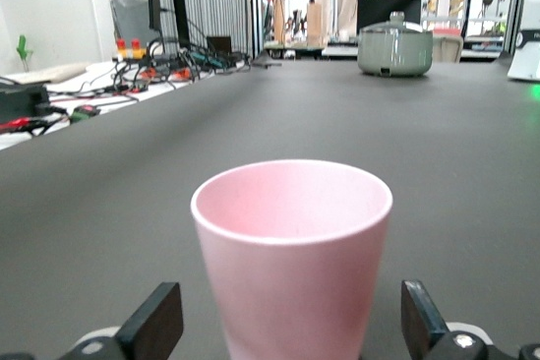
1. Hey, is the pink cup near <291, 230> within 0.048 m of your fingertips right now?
yes
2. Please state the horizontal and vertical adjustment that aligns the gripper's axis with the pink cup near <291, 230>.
left by 0.002 m, up by 0.029 m
